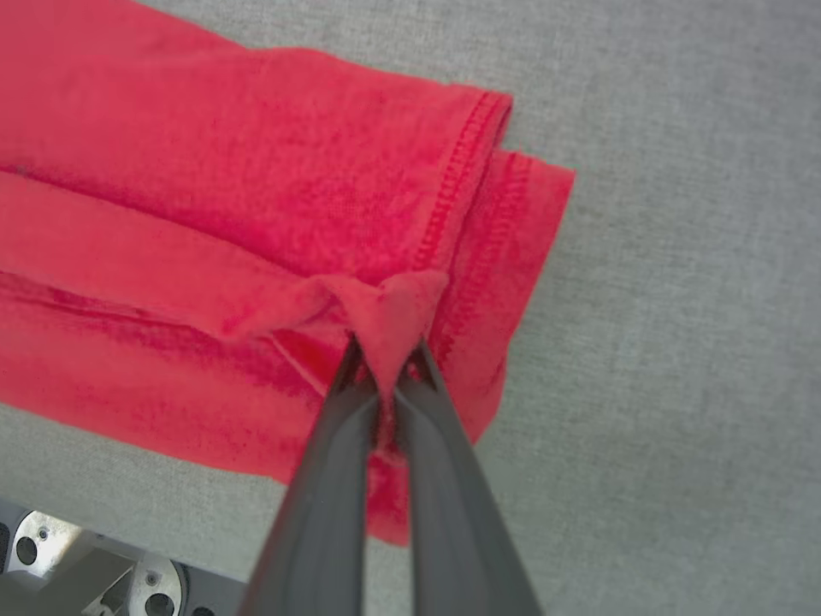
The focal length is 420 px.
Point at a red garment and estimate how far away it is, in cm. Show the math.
Pixel: (197, 202)
Edges: (117, 438), (217, 36)
Apparent size = √((217 - 117)² + (438 - 36)²) = 414 px
True size ≈ 14.0 cm
Depth = focal length · true size / apparent size = 420 · 14.0 / 414 = 14.2 cm
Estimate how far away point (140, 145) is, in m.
0.13
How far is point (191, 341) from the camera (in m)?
0.14
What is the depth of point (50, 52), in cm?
13.5
